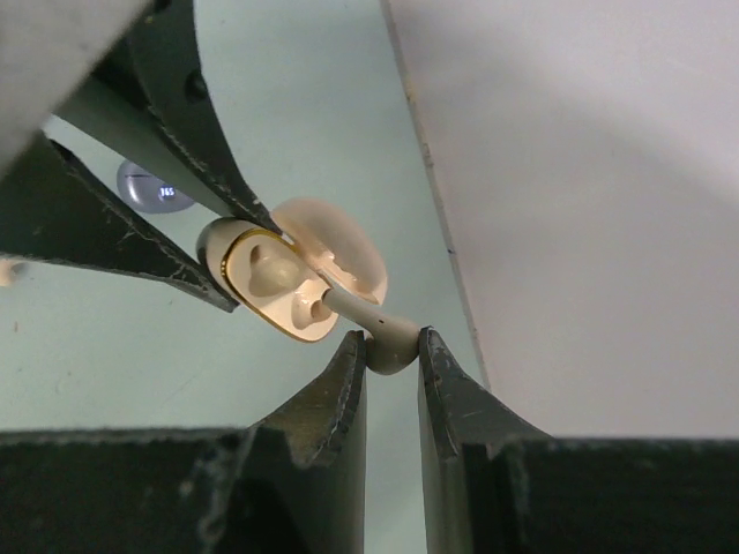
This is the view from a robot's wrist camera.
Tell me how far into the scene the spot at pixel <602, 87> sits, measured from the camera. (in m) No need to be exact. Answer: 0.48
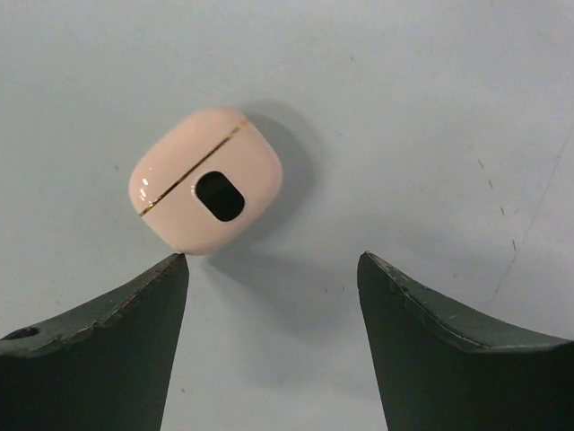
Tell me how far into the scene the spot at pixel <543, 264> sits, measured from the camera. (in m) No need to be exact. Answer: 0.20
